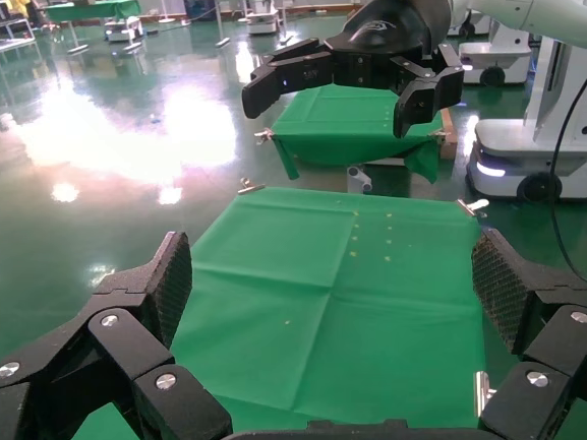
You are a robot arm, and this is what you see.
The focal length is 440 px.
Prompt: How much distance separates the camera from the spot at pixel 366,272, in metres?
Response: Maybe 0.859 metres.

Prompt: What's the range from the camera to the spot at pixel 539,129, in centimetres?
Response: Roughly 200.9 centimetres.

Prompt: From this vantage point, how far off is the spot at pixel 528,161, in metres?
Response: I'd say 2.083 metres.

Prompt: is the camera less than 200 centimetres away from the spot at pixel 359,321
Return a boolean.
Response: true

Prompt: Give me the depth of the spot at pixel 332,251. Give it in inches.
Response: Its depth is about 35.9 inches.

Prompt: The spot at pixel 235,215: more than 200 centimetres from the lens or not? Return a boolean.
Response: false

